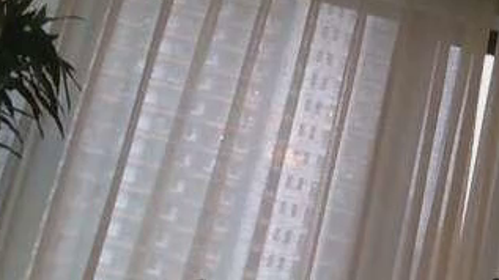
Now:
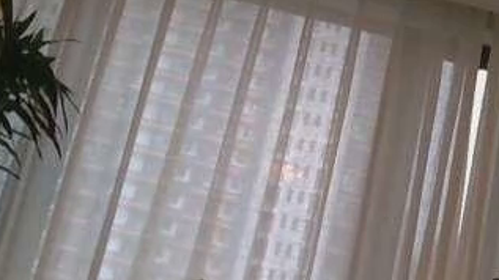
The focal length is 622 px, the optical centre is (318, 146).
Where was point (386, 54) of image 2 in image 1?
[392, 39]
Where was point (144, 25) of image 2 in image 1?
[146, 9]
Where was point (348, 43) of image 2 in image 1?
[354, 27]
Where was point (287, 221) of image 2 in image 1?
[288, 207]
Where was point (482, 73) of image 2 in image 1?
[489, 59]
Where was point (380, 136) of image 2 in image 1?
[385, 120]
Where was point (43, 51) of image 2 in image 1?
[45, 28]
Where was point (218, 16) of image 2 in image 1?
out of view
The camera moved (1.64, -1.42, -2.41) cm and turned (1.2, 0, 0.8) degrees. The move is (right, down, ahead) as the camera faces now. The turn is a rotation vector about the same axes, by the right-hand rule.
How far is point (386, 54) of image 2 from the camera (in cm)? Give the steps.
Match in image 1: (392, 39)
Lens distortion: small
Corrected for the turn = (392, 39) rotated by (-1.2, 0, -0.8) degrees = (390, 51)
Parallax in x = 390 - 386 = 4 px, too small to triangulate
Estimated depth ≈ 255.4 cm
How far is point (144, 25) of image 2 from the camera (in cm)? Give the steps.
Match in image 1: (146, 9)
Lens distortion: small
Corrected for the turn = (146, 9) rotated by (-1.2, 0, -0.8) degrees = (145, 25)
Parallax in x = 145 - 144 = 1 px, too small to triangulate
Estimated depth ≈ 245.5 cm
